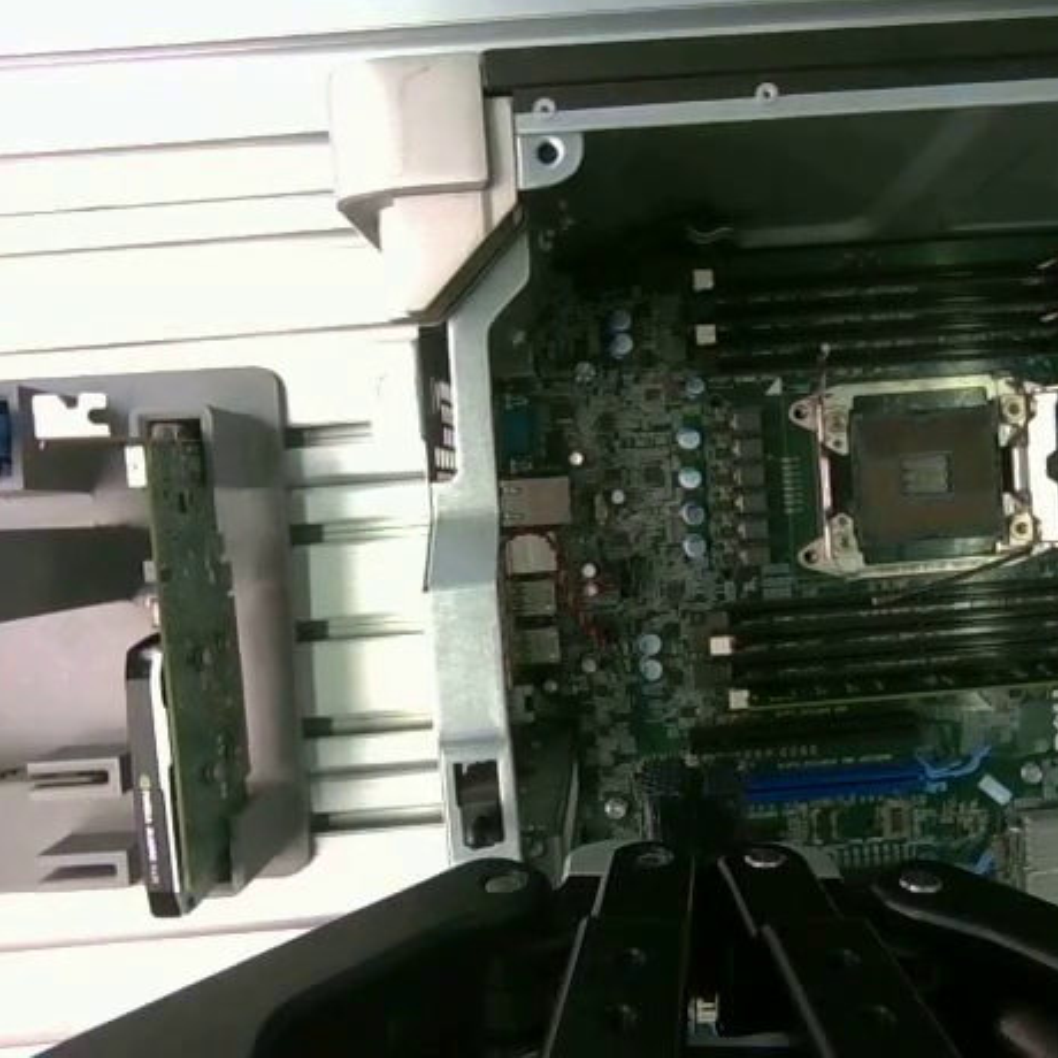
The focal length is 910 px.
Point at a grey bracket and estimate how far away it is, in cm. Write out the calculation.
Location: (424, 148)
Endpoints: (415, 58), (439, 319)
Apparent span = sqrt((439 - 415)^2 + (319 - 58)^2) = 262 px
True span: about 5.7 cm
Distance = focal length * true span / apparent span = 910 * 5.7 / 262 = 19.8 cm
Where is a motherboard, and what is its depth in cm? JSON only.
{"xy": [895, 534], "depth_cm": 35.0}
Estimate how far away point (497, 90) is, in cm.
19.9
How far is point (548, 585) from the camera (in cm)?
33.4
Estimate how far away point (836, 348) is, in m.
0.349
